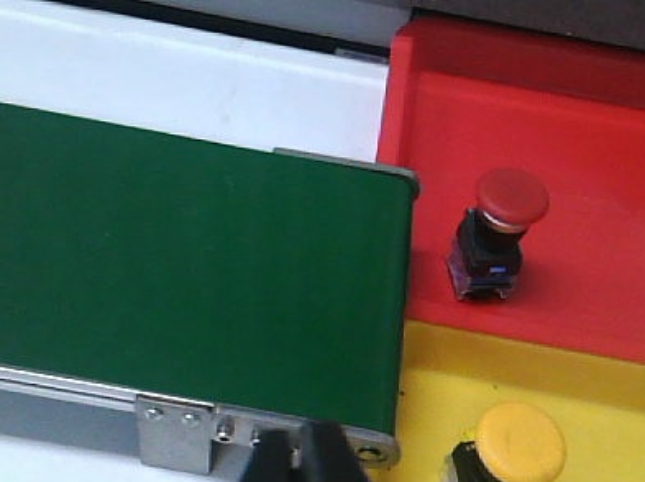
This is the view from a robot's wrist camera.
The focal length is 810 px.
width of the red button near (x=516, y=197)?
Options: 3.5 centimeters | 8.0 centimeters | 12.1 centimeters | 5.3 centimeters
3.5 centimeters
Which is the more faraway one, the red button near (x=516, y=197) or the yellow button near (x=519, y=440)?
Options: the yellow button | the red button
the red button
